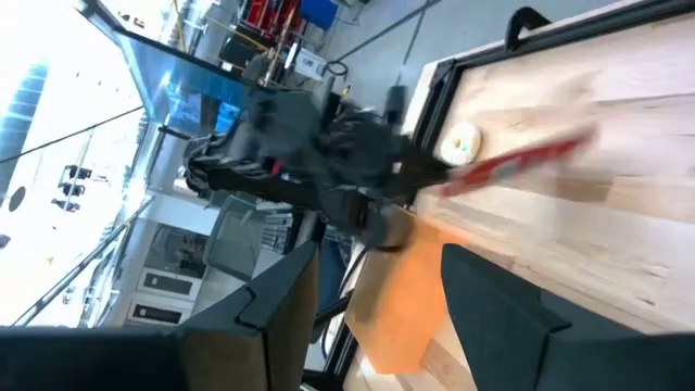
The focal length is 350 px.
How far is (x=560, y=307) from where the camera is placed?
6.5cm

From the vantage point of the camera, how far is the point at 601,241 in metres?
0.39

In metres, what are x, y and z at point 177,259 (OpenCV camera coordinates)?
(-2.215, 0.795, 4.573)

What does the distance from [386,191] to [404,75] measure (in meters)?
2.86

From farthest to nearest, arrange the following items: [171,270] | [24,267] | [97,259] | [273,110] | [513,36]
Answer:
[171,270], [97,259], [24,267], [513,36], [273,110]

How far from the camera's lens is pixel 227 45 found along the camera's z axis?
469.9 centimetres

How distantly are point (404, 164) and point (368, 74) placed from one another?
3.70 m

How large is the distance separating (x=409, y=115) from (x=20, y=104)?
377.6cm

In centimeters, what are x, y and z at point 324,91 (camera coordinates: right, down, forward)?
(-7.8, -35.2, 117.1)

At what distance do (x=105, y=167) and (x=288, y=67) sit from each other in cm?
270.5

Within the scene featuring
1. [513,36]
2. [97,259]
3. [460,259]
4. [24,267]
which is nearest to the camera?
[460,259]

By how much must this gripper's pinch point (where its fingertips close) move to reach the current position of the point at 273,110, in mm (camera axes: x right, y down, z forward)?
(-84, -105, 239)

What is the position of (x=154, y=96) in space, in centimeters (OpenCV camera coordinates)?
(-61.8, -32.6, 112.2)

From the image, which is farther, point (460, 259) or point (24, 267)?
point (24, 267)

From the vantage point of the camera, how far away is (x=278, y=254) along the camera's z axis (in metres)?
1.22

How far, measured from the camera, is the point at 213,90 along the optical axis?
97.3cm

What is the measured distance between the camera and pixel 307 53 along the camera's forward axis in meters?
5.20

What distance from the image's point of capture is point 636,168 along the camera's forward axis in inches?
14.93

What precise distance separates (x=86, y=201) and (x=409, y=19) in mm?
3967

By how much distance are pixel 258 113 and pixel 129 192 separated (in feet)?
15.22

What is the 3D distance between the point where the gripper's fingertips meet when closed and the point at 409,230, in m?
0.59

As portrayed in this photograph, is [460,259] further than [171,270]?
No

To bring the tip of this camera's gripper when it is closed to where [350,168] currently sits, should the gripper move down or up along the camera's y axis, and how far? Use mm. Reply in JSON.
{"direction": "up", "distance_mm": 50}

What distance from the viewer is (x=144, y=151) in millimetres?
4272

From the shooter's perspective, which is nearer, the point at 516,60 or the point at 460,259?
the point at 460,259

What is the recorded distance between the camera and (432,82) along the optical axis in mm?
795

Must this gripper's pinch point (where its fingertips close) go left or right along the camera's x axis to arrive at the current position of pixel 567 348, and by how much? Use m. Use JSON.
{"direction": "right", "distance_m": 0.023}
